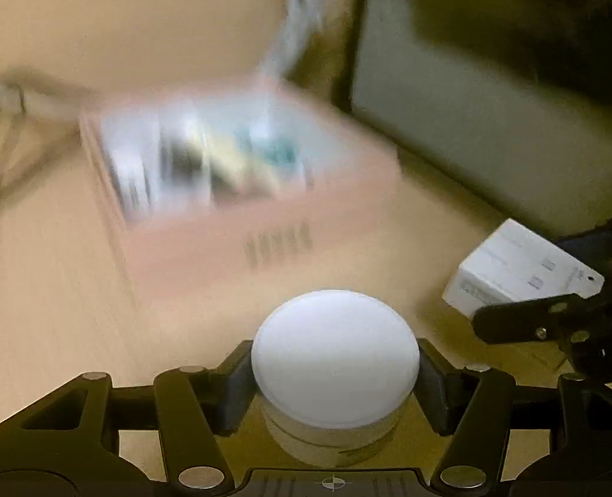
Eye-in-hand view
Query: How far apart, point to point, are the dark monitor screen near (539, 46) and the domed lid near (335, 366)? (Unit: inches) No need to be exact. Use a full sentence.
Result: Measured point to point, the dark monitor screen near (539, 46) and the domed lid near (335, 366) are 12 inches apart.
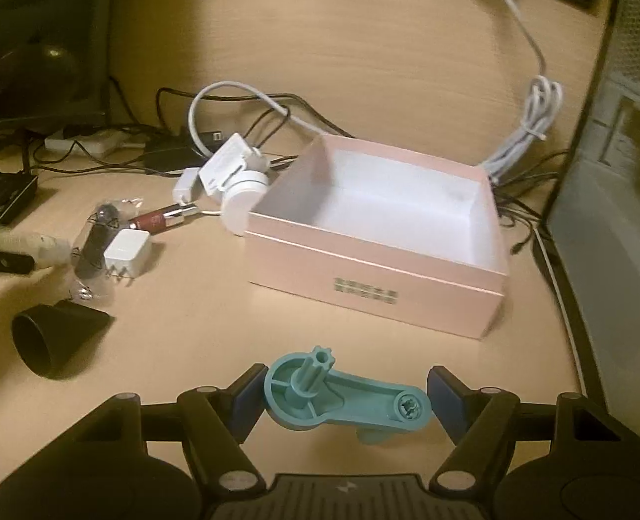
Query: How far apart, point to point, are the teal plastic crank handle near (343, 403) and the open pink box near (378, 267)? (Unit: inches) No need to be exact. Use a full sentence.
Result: Measured point to point, the teal plastic crank handle near (343, 403) and the open pink box near (378, 267) are 6 inches apart.
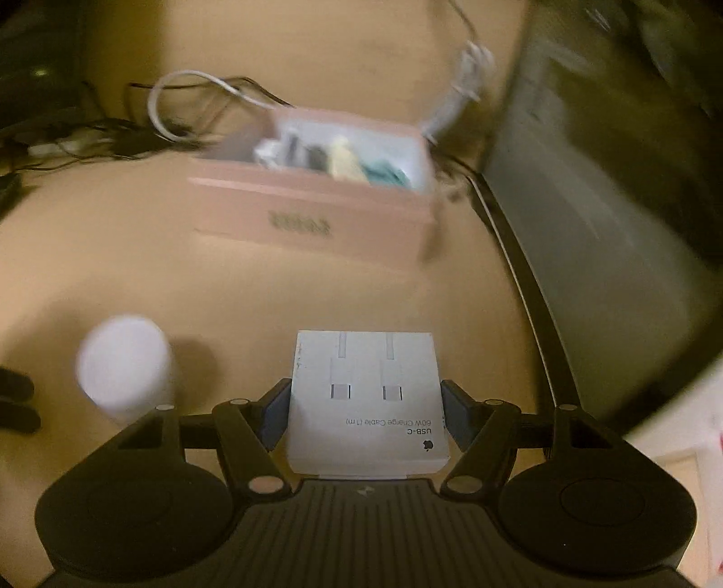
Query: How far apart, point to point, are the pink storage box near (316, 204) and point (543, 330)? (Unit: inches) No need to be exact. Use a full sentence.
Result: Measured point to point, the pink storage box near (316, 204) and point (543, 330) are 7 inches apart.
